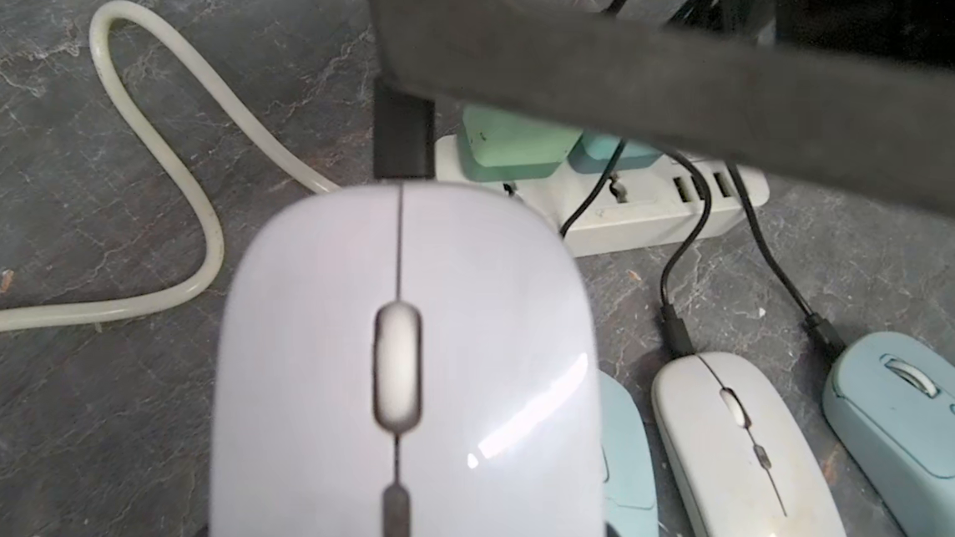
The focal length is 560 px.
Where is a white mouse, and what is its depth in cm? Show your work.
Position in the image: (760, 504)
Opposite edges: (696, 535), (828, 488)
Span in the image = √((828 − 696)² + (535 − 488)²) = 140 px
Real span ≈ 5.5 cm
Distance = focal length × real span / span in the image = 560 × 5.5 / 140 = 22.0 cm
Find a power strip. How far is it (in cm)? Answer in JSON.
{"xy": [643, 212], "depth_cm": 24.2}
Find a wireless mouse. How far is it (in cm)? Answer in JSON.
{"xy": [949, 463], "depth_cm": 21.7}
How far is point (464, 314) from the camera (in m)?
0.075
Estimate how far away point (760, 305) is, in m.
0.269
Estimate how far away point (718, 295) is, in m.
0.268
